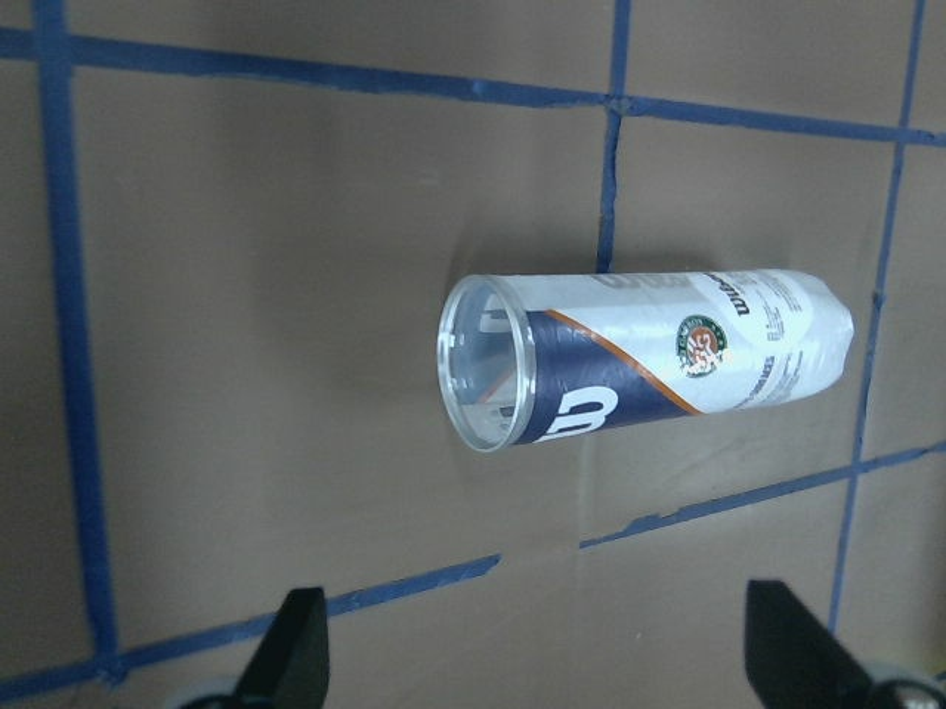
sideways alignment to the can at (547, 358) (millimetres): 15 right
vertical end effector jog to the can at (547, 358) in wrist frame (millimetres): 46 up
the can at (547, 358) depth value (millimetres): 266
